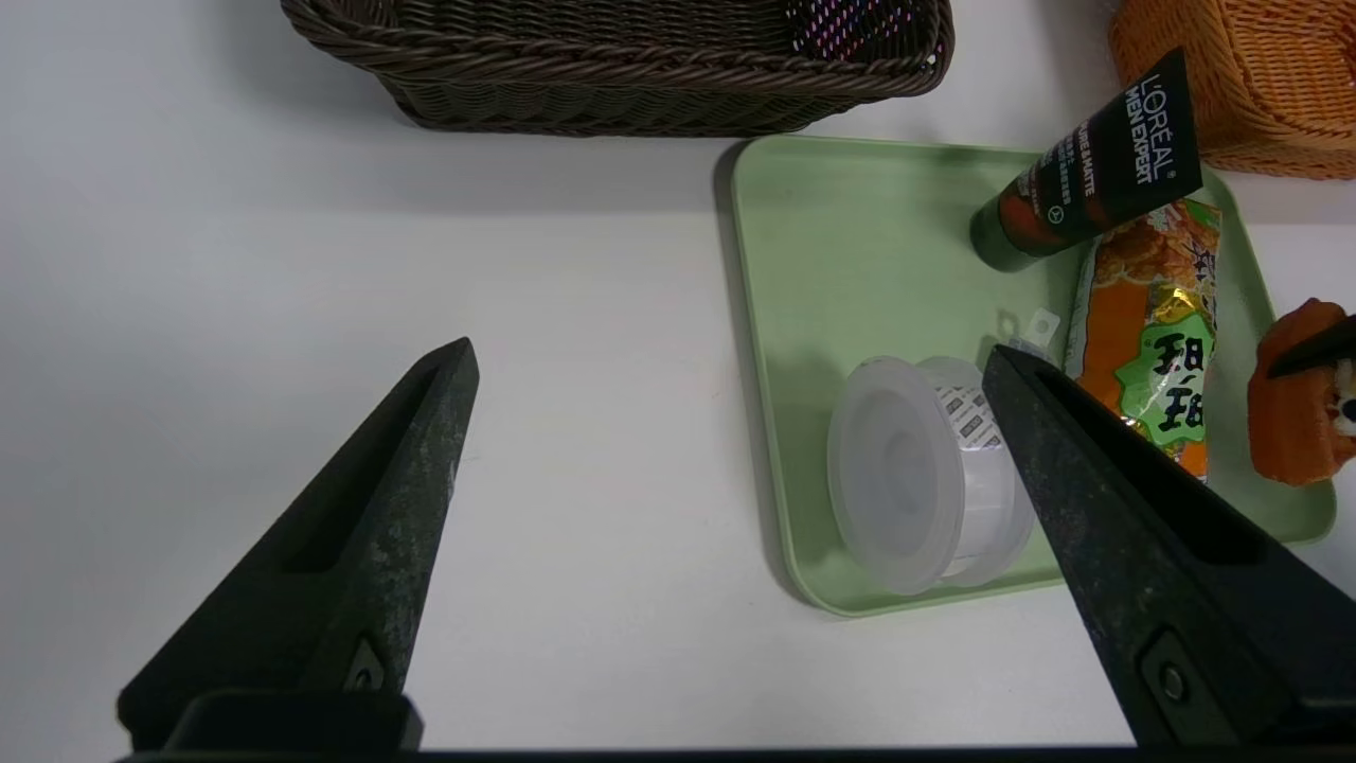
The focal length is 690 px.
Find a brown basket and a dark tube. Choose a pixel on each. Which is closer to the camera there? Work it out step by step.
Brown basket: pixel (576, 67), depth ≈ 27.7 cm
Dark tube: pixel (1118, 171), depth ≈ 33.7 cm
Compare the depths: 27.7 < 33.7
Answer: brown basket
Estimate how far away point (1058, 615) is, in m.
0.373
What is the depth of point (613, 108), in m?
0.347
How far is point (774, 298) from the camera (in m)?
0.382
